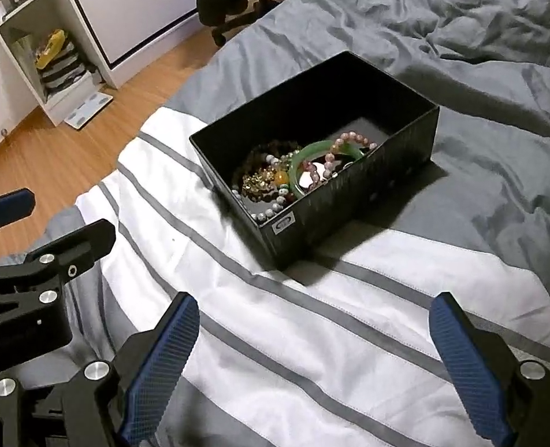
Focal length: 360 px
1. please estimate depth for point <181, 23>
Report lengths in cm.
Looks like 186.1 cm.
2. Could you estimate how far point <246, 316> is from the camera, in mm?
It's 248 mm away.
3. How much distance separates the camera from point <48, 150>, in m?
That's 1.620 m.
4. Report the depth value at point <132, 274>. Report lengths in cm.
30.5 cm, roughly.
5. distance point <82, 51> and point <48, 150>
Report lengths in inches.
Around 24.3 in.
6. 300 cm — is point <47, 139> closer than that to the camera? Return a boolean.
true
